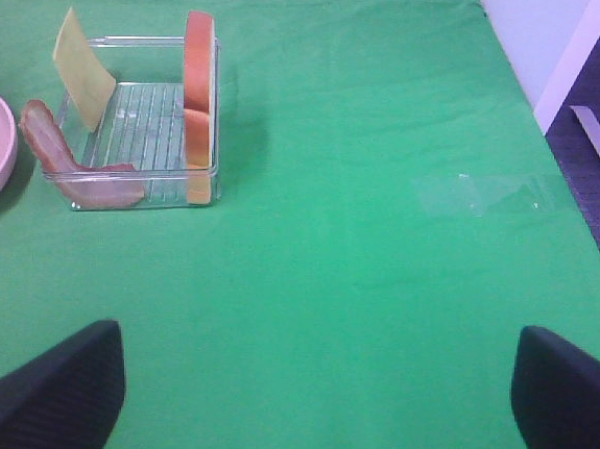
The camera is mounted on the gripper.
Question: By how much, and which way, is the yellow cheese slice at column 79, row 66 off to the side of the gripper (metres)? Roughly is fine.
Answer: The sideways correction needed to align the end effector with the yellow cheese slice at column 79, row 66 is 0.21 m to the left.

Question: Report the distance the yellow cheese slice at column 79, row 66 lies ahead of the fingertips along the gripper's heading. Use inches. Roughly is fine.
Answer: Only counting the approach direction, the yellow cheese slice at column 79, row 66 is forward of the fingertip plane by 15 in.

